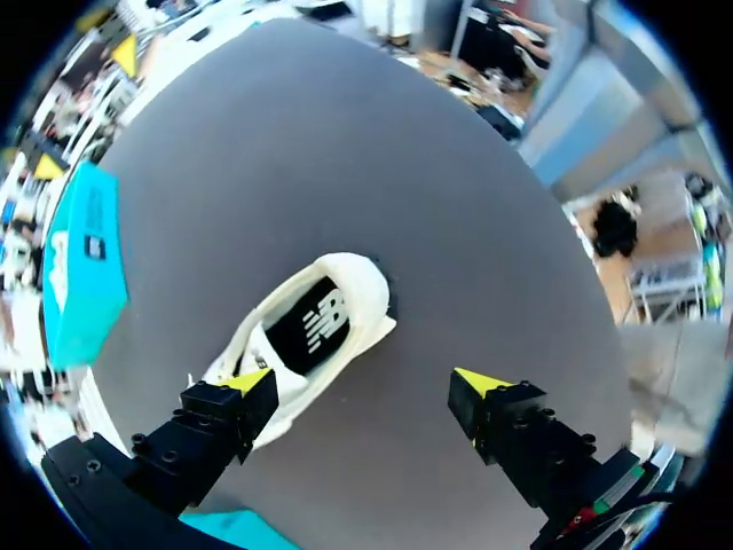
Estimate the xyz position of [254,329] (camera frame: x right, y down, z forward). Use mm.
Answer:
(-74, 33, 150)

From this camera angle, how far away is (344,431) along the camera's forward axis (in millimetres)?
235

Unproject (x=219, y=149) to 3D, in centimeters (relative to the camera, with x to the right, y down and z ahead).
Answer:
(-23.3, -21.1, 29.6)

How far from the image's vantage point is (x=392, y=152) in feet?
0.906

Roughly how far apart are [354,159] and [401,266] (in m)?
0.147

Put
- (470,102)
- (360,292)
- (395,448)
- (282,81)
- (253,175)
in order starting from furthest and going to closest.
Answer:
(470,102), (282,81), (253,175), (395,448), (360,292)

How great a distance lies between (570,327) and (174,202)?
619mm

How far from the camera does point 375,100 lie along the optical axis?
0.954ft

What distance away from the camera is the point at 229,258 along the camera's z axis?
10.58 inches

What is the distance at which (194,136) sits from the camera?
1.008 ft

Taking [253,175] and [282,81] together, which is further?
[282,81]

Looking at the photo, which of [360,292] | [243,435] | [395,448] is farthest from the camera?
[395,448]

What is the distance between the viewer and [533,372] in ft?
0.760

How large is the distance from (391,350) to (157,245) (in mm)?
383

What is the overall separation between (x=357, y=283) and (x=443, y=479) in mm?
280

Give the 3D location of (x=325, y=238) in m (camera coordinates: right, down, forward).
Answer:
(-0.043, -0.047, 0.265)

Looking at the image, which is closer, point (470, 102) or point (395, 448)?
point (395, 448)

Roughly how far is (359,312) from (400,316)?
0.110 meters

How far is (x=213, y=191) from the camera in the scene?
0.284 meters

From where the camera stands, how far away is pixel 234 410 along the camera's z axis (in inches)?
2.40

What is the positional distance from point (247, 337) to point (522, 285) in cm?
28.9

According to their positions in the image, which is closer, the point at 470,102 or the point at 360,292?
the point at 360,292

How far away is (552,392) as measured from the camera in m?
0.225
